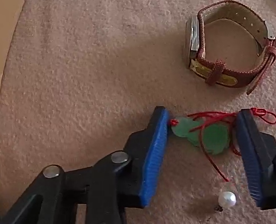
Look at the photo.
Q: Need depth of the loose pearl stud at (226, 199) from the camera.
A: approximately 101 mm
Q: How far from the loose pearl stud at (226, 199) is the green jade pendant at (213, 138)?
A: approximately 33 mm
Q: Say which is more distant from the camera: the surface at (37, 14) or the surface at (151, 209).
A: the surface at (37, 14)
Q: What's the front-to-back distance from the green jade pendant at (213, 138) to the red-strapped watch at (229, 49), relative to the camera?
A: approximately 20 mm
